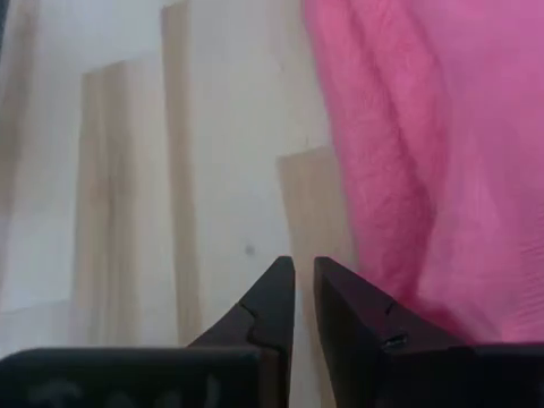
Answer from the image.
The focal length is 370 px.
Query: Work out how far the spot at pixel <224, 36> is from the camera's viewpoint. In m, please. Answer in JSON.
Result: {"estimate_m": 0.165}
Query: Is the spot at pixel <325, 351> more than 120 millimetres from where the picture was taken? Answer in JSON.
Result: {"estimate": false}
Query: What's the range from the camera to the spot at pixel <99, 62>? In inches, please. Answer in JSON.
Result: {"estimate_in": 7.0}
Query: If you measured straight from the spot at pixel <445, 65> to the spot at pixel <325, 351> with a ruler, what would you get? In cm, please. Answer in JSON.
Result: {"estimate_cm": 10.6}
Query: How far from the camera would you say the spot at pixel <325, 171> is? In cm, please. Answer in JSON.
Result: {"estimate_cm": 13.3}
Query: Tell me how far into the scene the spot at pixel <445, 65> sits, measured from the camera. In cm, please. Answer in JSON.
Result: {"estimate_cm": 13.0}
